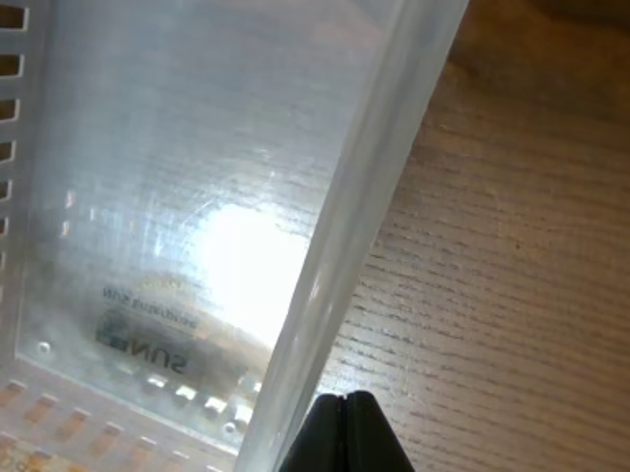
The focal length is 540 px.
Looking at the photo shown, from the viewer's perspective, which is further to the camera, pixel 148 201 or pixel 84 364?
pixel 84 364

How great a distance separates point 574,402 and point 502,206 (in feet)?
0.229

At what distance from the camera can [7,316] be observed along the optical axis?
20.3 cm

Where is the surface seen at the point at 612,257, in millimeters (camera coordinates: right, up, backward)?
(86, -6, -150)

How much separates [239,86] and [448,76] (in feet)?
0.198

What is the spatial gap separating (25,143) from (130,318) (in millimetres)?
69

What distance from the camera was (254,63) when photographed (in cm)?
15.6

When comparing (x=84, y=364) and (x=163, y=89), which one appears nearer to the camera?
(x=163, y=89)

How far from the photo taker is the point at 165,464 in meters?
0.199

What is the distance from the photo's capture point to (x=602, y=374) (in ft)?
0.530

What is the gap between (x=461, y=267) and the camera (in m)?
0.162

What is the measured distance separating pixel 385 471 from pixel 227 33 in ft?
0.426

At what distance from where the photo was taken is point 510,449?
0.178 metres

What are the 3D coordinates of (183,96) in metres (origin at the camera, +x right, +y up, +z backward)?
(-0.040, 0.043, -0.164)

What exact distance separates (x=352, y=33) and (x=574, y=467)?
0.513 ft

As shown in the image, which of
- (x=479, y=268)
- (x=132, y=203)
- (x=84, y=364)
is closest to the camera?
(x=479, y=268)

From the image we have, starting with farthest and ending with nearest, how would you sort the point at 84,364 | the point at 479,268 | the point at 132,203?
the point at 84,364
the point at 132,203
the point at 479,268

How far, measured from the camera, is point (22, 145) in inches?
7.01

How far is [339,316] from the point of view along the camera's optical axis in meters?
0.177

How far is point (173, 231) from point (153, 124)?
35 mm

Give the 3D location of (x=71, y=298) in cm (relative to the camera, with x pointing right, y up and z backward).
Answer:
(-9.0, -2.3, -20.0)

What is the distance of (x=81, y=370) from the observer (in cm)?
21.1
